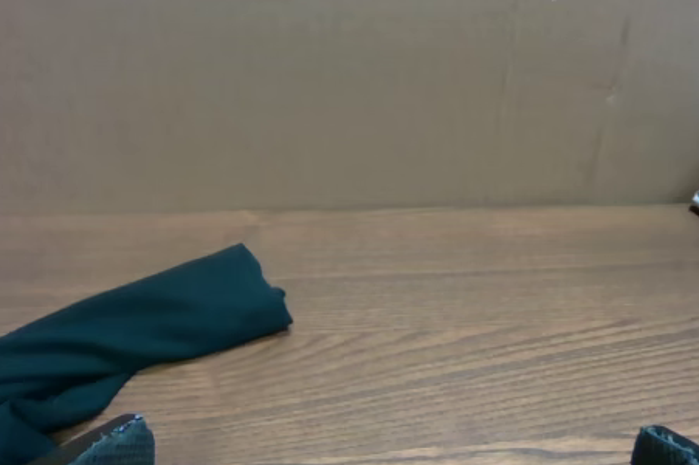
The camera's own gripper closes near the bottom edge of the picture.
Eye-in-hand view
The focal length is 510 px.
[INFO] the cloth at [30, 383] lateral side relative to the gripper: Left.
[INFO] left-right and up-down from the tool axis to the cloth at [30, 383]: Left 9 inches, down 5 inches.
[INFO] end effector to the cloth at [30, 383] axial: 7 inches.
